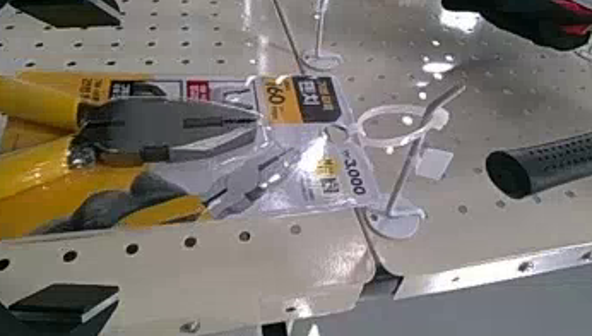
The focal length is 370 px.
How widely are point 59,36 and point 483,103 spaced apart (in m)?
0.371

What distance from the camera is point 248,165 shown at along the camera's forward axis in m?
0.139

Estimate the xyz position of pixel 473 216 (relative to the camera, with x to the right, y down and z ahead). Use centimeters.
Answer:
(11.2, 3.1, 23.3)

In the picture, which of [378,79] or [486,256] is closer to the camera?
[486,256]

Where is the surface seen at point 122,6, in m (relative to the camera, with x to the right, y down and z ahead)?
(-0.172, -0.161, 0.361)

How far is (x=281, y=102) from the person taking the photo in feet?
0.527

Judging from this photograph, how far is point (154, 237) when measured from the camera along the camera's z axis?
7.78 inches

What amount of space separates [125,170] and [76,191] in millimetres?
16

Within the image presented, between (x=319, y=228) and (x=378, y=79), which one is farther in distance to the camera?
(x=378, y=79)

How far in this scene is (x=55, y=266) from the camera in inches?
7.12

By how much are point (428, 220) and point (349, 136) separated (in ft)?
0.338

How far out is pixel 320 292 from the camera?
0.191 m

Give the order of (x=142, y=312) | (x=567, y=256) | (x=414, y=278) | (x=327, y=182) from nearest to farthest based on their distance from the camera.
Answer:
(x=327, y=182), (x=142, y=312), (x=414, y=278), (x=567, y=256)

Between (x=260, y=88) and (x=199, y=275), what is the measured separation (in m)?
0.098

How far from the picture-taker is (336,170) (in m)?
0.146

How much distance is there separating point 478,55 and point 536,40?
7.9cm

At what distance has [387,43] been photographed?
372 millimetres

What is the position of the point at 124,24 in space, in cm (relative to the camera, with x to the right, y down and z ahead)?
(-15.9, -13.3, 33.7)

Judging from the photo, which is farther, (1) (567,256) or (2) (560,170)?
(1) (567,256)

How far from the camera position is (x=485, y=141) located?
28.5 cm

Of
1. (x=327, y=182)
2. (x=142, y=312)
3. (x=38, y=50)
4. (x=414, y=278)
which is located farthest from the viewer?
(x=38, y=50)

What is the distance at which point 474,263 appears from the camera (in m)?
0.212

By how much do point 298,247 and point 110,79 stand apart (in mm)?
124
